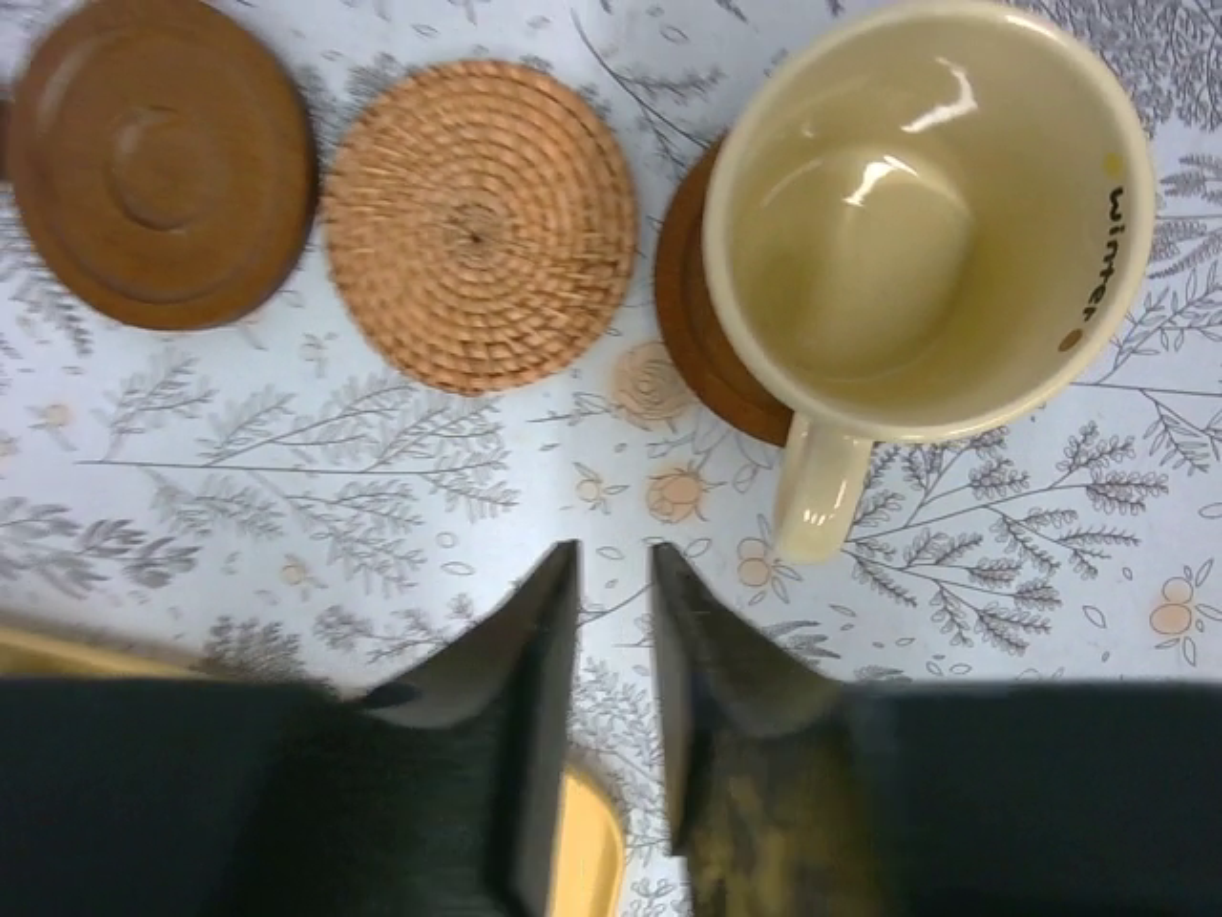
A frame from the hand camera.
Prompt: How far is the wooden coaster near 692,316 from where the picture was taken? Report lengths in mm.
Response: That's 238 millimetres.

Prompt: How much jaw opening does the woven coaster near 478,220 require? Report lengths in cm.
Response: About 10.6 centimetres across.

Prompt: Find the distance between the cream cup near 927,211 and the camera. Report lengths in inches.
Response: Roughly 8.5 inches.

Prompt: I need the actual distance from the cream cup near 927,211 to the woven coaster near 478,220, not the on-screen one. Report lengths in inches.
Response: Around 5.5 inches, point to point.

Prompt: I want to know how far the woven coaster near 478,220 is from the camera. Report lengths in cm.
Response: 24.5 centimetres, roughly.

